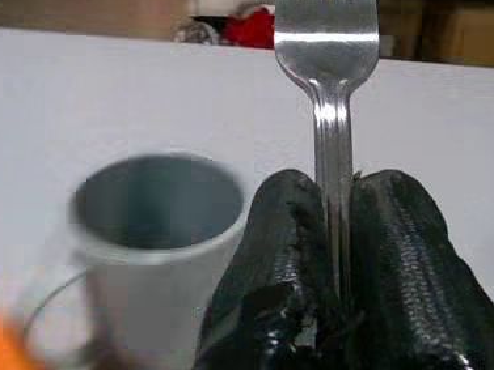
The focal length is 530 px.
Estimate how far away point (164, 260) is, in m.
0.200
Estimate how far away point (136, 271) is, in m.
0.202
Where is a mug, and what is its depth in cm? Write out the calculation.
Pixel: (155, 218)
Edge pixels: (100, 347), (177, 151)
Span in the image = sqrt((177 - 100)^2 + (347 - 151)^2) = 211 px
Actual span: about 10.5 cm
Distance from the camera = focal length * actual span / span in the image = 530 * 10.5 / 211 = 26.4 cm
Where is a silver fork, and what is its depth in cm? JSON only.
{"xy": [326, 37], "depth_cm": 11.9}
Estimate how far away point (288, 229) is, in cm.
7.3
